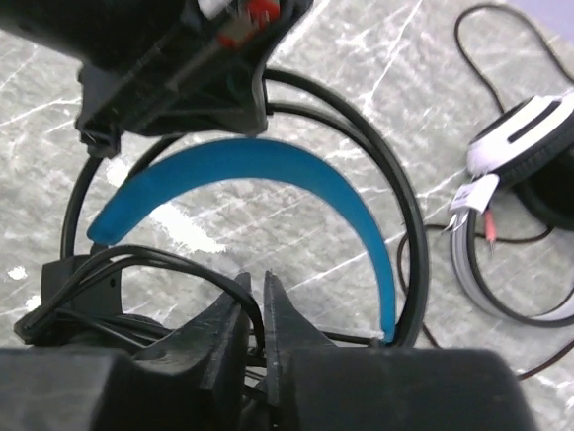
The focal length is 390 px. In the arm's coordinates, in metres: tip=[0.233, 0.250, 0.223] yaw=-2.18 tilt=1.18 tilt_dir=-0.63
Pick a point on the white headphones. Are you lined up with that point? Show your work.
White headphones: pixel (530, 138)
Going straight down, the gripper lands at: (251, 325)
Error right in the image ≈ 0.236 m
Error up in the image ≈ 0.153 m
Image right, in the arm's axes = (cos(yaw), sin(yaw)) = (cos(-2.18), sin(-2.18)) = (-0.572, -0.820)
Image up, in the arm's axes = (-sin(yaw), cos(yaw)) = (0.820, -0.572)
Move = error right * image right + error up * image up = 0.236 * (-0.572, -0.820) + 0.153 * (0.820, -0.572) = (-0.010, -0.281) m
Goal = tip + move = (0.233, 0.250) + (-0.010, -0.281) = (0.223, -0.031) m
Length of the move = sqrt((-0.010)^2 + (-0.281)^2) = 0.281 m
Lined up (within 0.02 m)? 0.281 >= 0.02, so no
